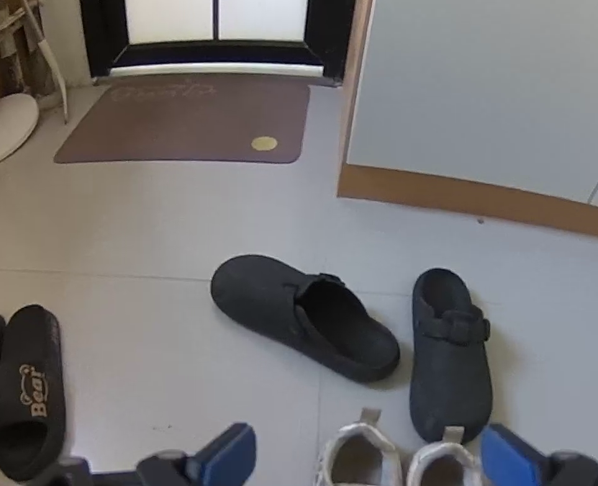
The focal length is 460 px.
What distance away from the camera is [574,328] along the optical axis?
68.5 centimetres

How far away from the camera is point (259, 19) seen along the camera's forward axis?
112.6 centimetres

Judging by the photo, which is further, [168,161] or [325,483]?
[168,161]

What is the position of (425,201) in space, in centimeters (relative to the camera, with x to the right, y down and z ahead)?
(23.9, -8.4, 85.8)

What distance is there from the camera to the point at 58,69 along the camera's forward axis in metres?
1.081

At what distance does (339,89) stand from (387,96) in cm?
53.3

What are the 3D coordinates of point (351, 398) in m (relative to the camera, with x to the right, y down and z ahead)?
(0.070, 0.210, 0.594)

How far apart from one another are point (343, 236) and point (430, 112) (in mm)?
261

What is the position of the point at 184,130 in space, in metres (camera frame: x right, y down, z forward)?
(-0.270, -0.269, 1.035)

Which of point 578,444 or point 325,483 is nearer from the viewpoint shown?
point 325,483

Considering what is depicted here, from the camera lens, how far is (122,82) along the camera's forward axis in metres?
1.209

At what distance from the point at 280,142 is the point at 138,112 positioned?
15.72 inches

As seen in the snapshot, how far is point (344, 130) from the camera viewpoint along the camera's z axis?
2.745 ft

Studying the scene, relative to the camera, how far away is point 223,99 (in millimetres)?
1137

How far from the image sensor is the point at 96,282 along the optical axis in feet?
2.372

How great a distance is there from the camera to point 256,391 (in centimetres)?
59.8

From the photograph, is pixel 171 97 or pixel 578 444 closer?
pixel 578 444

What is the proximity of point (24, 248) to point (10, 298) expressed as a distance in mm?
120

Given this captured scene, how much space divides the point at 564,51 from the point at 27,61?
4.345 feet

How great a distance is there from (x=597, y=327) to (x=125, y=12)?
135.6cm

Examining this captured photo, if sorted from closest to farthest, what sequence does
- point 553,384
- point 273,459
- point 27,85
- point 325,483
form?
1. point 325,483
2. point 273,459
3. point 553,384
4. point 27,85

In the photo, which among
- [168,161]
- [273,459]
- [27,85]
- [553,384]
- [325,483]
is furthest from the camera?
[27,85]

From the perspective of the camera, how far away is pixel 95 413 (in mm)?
565
